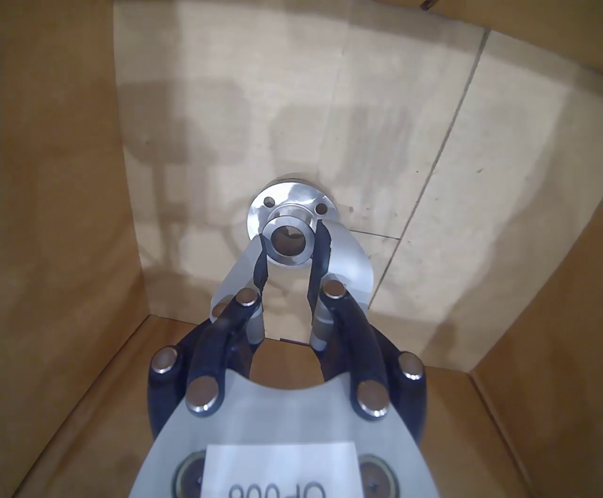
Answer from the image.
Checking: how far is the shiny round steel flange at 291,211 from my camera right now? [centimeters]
12.7 centimeters

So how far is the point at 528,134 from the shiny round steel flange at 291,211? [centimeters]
13.4 centimeters

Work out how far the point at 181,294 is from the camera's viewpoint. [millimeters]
179 millimeters

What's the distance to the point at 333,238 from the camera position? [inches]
4.1 inches

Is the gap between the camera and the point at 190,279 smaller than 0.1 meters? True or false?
false

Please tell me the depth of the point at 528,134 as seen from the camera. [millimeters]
108 millimeters

